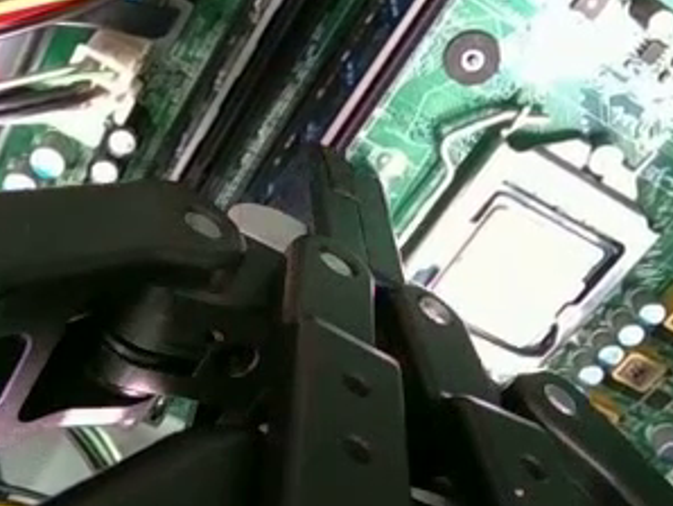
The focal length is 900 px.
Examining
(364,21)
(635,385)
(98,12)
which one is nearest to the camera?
(98,12)

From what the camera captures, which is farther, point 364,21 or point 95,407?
point 364,21

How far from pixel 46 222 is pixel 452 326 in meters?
0.06

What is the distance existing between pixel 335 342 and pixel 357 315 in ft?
0.05

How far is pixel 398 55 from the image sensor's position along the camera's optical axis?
0.19 meters

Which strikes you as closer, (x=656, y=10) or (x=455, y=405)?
(x=455, y=405)

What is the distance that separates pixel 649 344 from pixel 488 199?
0.06 meters

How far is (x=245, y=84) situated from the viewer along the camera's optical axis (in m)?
0.19

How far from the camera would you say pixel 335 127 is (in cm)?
19.4

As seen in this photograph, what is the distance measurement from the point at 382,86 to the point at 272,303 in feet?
0.29

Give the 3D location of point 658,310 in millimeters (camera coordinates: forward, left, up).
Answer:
(221, -77, -14)

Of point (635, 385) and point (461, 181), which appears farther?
point (635, 385)

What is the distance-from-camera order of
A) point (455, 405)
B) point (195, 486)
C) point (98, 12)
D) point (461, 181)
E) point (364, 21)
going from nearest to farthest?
point (195, 486) < point (455, 405) < point (98, 12) < point (364, 21) < point (461, 181)

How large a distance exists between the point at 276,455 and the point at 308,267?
0.04m

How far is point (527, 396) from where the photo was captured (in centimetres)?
12.2

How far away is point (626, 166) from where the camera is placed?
207mm

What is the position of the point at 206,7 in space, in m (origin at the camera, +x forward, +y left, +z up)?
(0.187, 0.027, 0.052)

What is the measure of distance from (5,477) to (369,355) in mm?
207

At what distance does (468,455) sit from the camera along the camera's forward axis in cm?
9.5

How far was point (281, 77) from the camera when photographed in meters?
0.19

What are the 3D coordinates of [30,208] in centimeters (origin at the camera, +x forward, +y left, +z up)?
(9.8, 3.4, 0.5)

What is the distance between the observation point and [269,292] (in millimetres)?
119

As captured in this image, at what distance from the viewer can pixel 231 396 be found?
111mm
